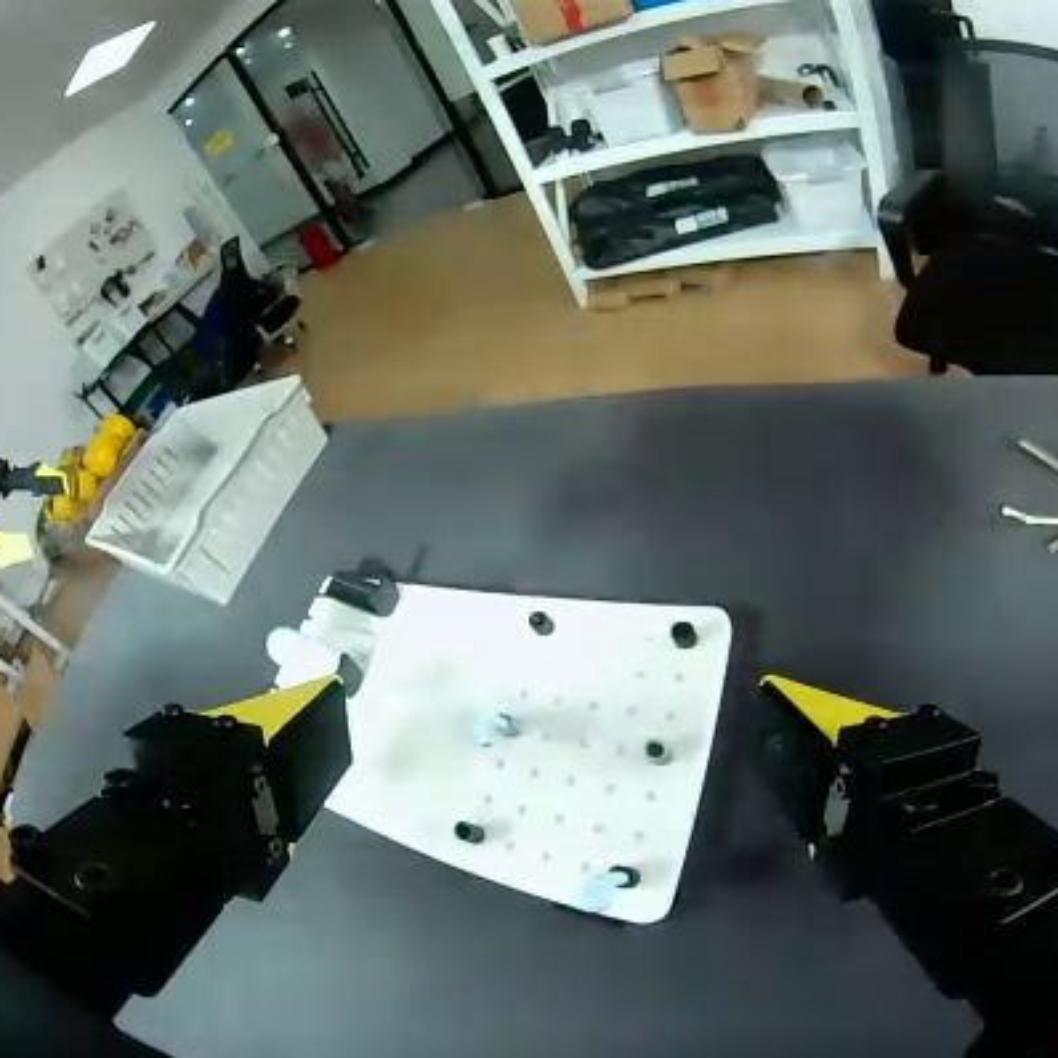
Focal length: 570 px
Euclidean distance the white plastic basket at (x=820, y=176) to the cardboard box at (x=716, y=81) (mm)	479
